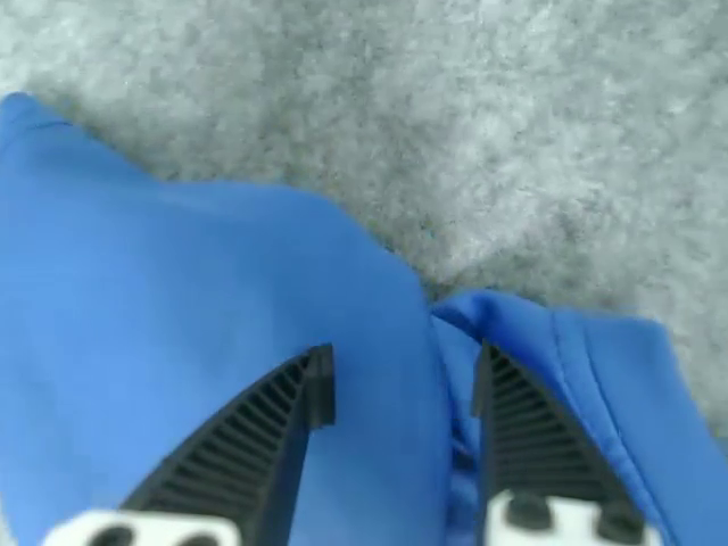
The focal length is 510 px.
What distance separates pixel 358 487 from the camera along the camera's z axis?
0.128 m

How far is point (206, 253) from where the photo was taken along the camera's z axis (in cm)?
13.3

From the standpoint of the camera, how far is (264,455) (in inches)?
3.68

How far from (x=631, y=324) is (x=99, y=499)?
0.475ft

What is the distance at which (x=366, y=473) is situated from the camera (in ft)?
0.423

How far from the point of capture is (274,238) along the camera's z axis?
0.138 m

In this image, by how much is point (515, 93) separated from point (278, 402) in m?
0.114

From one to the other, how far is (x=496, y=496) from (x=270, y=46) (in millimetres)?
141

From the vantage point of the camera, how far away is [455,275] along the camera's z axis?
164 mm

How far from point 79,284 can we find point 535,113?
0.138 meters

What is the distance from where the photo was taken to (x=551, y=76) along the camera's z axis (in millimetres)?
154

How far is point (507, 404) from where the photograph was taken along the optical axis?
4.16 inches

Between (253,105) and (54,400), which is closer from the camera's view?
(54,400)

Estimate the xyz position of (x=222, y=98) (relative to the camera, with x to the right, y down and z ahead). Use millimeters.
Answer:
(-44, -56, 163)

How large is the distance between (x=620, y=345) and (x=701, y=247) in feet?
0.183

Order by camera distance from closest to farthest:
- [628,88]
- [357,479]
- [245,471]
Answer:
[245,471]
[357,479]
[628,88]

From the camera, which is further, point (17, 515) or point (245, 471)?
point (17, 515)

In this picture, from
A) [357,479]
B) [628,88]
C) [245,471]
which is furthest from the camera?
[628,88]

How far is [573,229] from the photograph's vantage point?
0.159 m

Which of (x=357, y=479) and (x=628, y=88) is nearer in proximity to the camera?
(x=357, y=479)

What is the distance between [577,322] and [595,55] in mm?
82

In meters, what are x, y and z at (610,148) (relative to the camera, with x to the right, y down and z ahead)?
(0.075, -0.038, 0.155)

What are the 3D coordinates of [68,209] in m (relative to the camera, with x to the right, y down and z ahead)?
(-0.077, -0.017, 0.135)
